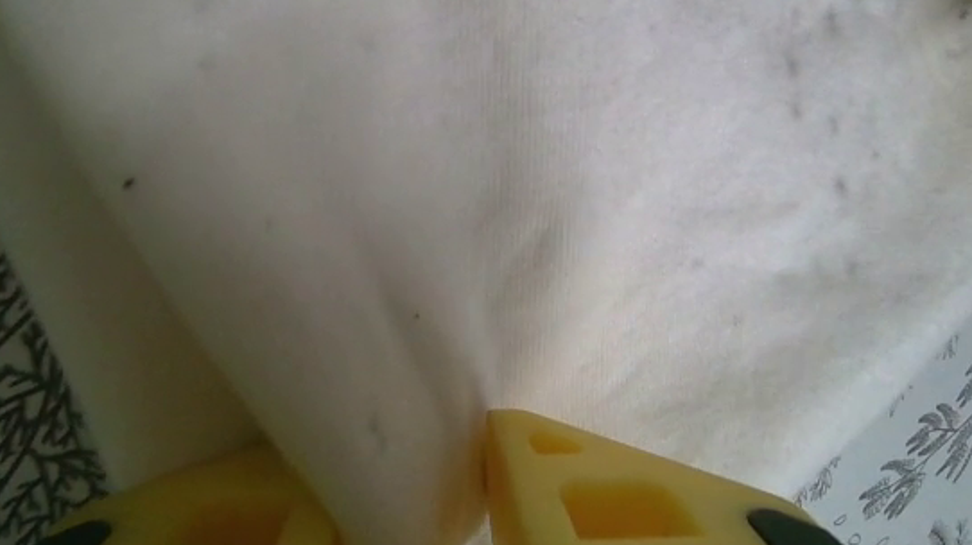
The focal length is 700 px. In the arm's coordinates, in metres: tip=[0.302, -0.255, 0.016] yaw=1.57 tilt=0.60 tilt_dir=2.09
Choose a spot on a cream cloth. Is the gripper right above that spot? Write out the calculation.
Cream cloth: pixel (425, 113)
Going straight down, the gripper lands at: (426, 441)
Gap right in the image ≈ -0.001 m
Gap up in the image ≈ 0.044 m
Image right, in the arm's axes = (cos(yaw), sin(yaw)) = (cos(1.57), sin(1.57)) = (0.001, 1.000)
Image up, in the arm's axes = (-sin(yaw), cos(yaw)) = (-1.000, 0.001)
Move = gap right * image right + gap up * image up = -0.001 * (0.001, 1.000) + 0.044 * (-1.000, 0.001) = (-0.044, -0.001) m
Target = tip + move = (0.302, -0.255) + (-0.044, -0.001) = (0.258, -0.256) m
Distance to move = sqrt((-0.044)^2 + (-0.001)^2) = 0.044 m
Lined up (within 0.02 m)? 0.044 >= 0.02, so no
